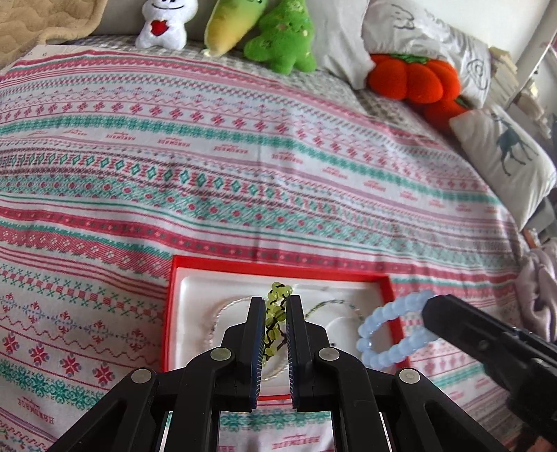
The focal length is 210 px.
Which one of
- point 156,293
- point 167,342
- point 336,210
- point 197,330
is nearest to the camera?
point 167,342

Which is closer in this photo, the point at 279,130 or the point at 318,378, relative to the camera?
the point at 318,378

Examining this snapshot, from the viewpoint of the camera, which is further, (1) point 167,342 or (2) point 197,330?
(2) point 197,330

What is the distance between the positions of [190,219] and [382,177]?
295mm

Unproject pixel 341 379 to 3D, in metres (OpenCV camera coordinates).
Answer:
(0.018, 0.042, 0.063)

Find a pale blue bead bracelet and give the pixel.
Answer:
(389, 330)

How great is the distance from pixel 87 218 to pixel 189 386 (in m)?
0.21

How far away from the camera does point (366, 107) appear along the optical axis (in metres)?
0.63

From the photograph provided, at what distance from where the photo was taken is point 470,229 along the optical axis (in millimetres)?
390

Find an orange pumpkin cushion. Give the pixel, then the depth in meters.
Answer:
(414, 80), 0.567 meters

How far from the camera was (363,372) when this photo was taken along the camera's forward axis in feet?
0.21

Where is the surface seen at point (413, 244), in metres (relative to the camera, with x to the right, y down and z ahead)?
(0.193, 0.015, 0.329)

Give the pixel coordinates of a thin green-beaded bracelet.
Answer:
[343,307]

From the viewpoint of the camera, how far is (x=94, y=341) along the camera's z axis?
14.1cm

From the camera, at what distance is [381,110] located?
60.3 cm

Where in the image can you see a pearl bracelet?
(222,313)

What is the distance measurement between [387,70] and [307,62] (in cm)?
28.9

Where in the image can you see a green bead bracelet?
(278,290)

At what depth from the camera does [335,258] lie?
265 mm

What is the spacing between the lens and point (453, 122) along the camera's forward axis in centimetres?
59.5

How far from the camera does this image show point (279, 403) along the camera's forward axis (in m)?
0.17

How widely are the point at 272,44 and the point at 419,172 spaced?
15.70 inches
